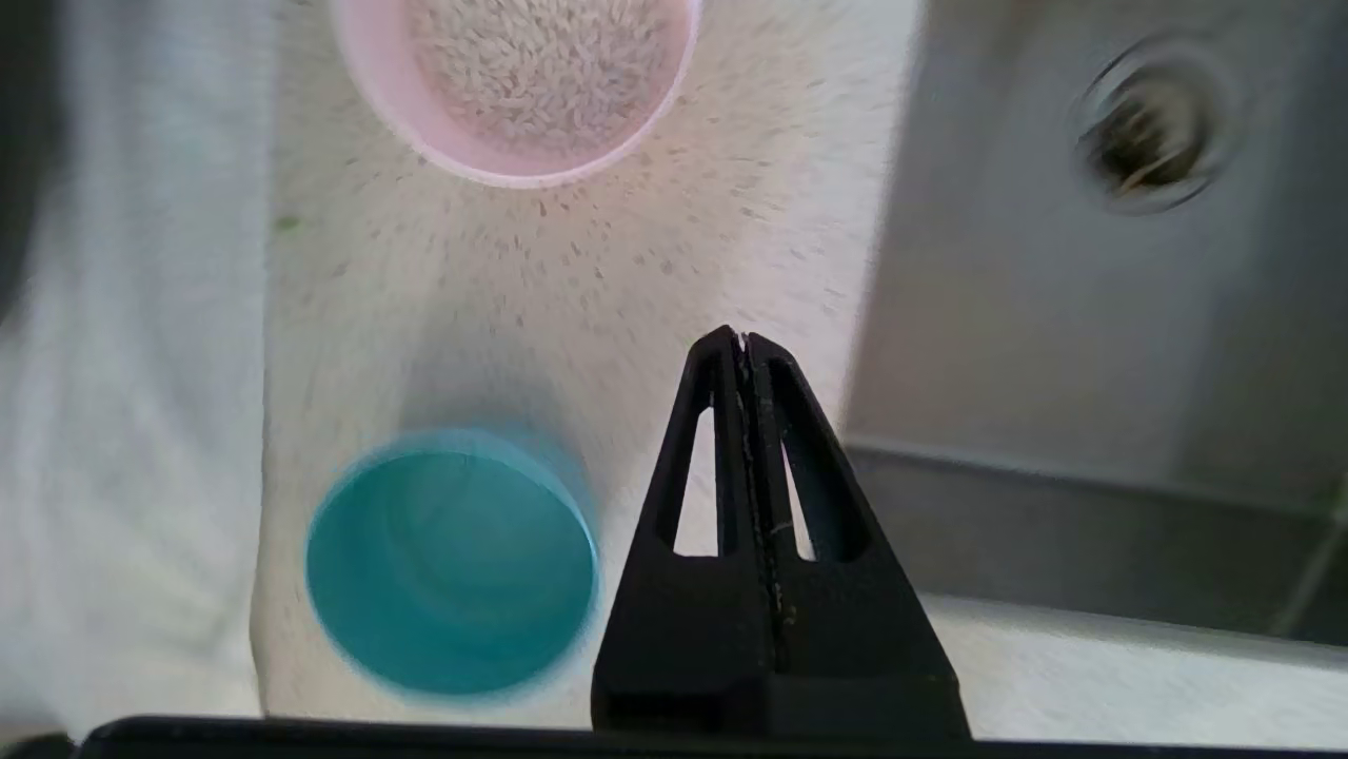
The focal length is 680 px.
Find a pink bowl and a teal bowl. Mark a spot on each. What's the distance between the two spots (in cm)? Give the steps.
Pink bowl: pixel (515, 85), depth ≈ 27.8 cm
Teal bowl: pixel (451, 564), depth ≈ 31.6 cm
Offset in the image plane ≈ 21.0 cm
Depth offset = 31.6 − 27.8 = 3.8 cm
Total distance = √(offset in the image plane² + depth offset²) = √(21.0² + 3.8²) = 21.3 cm
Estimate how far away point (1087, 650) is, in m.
0.333
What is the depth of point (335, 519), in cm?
26.9
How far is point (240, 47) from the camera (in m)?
0.272
